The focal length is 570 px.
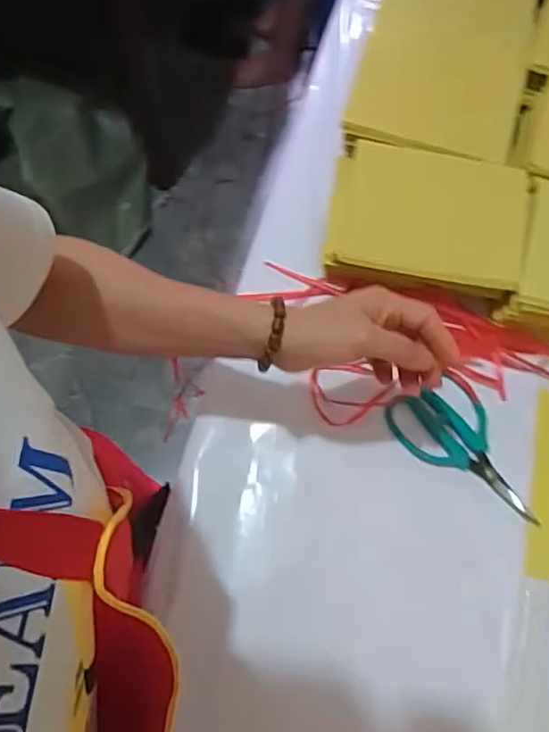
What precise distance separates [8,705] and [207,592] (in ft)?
0.900

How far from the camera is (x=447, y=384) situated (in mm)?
528

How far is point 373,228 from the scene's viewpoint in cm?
67.8

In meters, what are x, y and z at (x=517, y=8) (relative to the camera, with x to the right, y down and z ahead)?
(0.282, -0.417, 0.651)

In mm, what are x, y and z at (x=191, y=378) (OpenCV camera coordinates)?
(-213, 28, 1457)

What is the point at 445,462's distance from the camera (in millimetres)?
511

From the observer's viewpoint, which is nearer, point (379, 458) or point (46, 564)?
point (46, 564)

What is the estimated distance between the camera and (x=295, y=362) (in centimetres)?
39.6

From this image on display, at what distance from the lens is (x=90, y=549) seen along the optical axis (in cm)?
25.0

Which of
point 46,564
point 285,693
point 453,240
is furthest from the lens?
point 453,240

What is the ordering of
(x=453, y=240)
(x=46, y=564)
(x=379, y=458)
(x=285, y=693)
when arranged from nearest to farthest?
(x=46, y=564) < (x=285, y=693) < (x=379, y=458) < (x=453, y=240)

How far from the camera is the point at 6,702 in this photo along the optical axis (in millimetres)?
213

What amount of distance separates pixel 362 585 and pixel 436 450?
133 millimetres

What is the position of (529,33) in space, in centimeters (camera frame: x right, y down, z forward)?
(30.8, -40.2, 67.7)

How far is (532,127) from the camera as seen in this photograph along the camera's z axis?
63.3 centimetres

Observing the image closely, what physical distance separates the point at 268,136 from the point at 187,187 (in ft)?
1.114

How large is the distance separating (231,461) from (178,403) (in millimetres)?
953

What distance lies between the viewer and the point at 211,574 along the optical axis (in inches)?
19.01

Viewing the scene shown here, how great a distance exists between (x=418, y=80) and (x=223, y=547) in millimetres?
677

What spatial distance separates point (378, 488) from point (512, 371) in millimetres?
174

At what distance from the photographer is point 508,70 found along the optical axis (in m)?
0.731

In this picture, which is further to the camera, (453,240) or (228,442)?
(453,240)
